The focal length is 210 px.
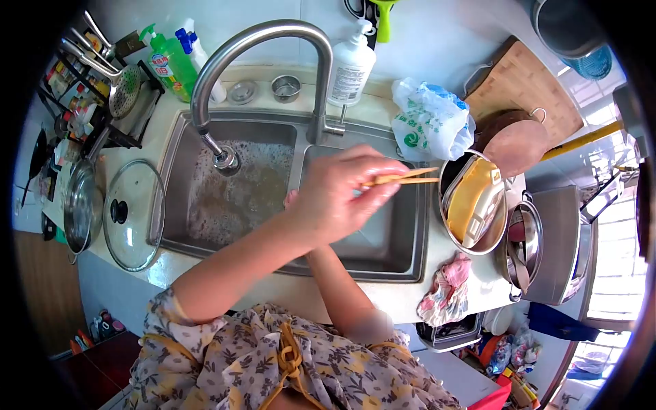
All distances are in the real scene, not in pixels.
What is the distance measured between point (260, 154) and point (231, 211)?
199mm

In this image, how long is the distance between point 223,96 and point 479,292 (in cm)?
95.4

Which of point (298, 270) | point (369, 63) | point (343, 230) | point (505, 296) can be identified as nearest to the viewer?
point (343, 230)

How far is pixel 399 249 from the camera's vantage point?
602 mm

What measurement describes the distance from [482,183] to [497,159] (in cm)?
18.2

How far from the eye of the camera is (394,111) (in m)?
0.492

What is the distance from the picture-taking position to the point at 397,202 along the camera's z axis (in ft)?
2.095

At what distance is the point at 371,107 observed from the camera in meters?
0.540

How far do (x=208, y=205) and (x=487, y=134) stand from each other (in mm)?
834

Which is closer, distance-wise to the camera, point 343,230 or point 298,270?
point 343,230

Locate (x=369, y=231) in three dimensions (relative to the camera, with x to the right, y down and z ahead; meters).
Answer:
(0.116, 0.068, 0.675)

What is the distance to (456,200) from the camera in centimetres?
38.2

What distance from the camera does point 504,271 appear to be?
0.433 m

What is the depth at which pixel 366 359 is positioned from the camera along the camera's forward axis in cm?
22.2

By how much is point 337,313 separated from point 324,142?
40.0cm

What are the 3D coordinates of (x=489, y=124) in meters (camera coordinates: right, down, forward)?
(0.409, -0.227, 0.402)

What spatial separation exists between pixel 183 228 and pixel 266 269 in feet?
1.841

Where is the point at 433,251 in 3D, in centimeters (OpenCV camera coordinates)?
(24.9, 10.1, 47.4)

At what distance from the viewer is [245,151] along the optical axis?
23.68 inches

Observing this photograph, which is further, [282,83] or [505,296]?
[505,296]

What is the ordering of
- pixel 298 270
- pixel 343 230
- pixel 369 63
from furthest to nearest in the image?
pixel 298 270 → pixel 369 63 → pixel 343 230

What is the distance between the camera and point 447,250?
18.76 inches
